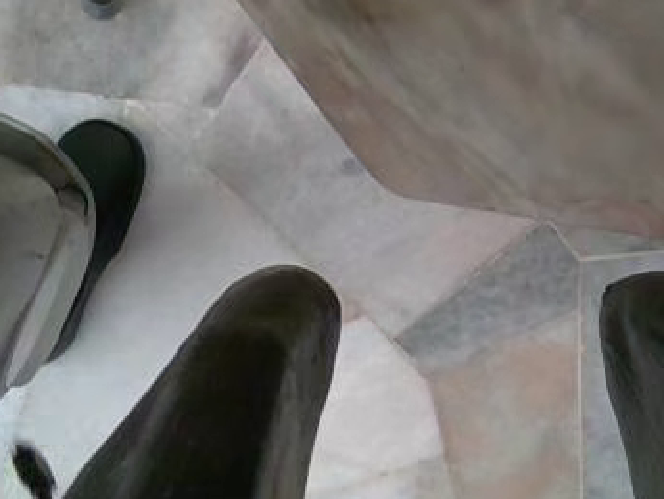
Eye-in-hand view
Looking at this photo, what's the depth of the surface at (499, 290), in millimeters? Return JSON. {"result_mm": 657}
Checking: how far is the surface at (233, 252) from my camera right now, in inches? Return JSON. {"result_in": 24}
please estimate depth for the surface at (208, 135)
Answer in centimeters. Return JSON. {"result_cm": 60}
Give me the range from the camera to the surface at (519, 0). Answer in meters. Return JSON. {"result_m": 0.15}
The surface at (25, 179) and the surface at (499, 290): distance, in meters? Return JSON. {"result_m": 0.46}
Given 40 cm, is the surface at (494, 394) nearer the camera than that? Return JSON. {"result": false}
